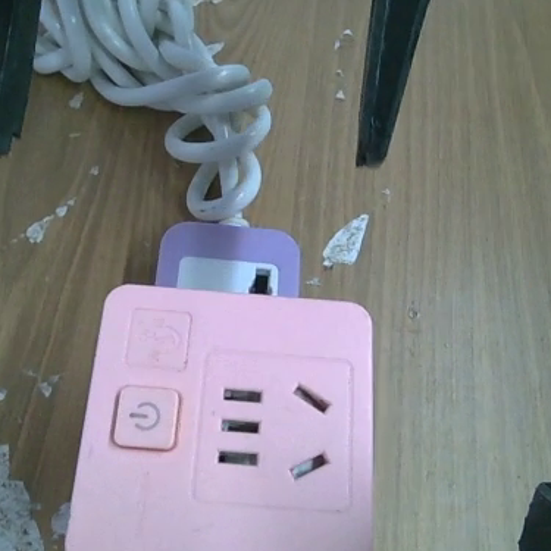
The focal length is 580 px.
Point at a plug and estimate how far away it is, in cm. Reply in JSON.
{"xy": [225, 462], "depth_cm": 11.6}
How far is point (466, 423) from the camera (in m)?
0.213
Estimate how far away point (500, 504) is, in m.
0.203
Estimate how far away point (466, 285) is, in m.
0.235
